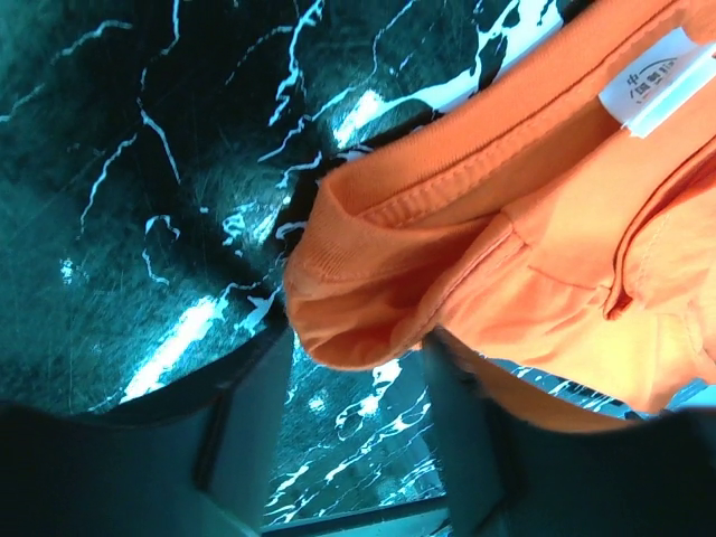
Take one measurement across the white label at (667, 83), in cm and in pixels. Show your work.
Physical size ≈ 1.7 cm
Edge pixels: (641, 54), (684, 102)
Size in the image = √((684 - 641)² + (102 - 54)²) = 64 px
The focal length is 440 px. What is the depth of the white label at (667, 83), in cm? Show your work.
Distance = focal length · physical size / size in the image = 440 · 1.7 / 64 = 11.7 cm
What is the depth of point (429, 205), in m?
0.12
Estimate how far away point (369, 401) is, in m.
0.22
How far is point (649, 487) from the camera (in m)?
0.04
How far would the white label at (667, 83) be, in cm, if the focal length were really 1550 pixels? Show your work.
Distance = focal length · physical size / size in the image = 1550 · 1.7 / 64 = 41.2 cm
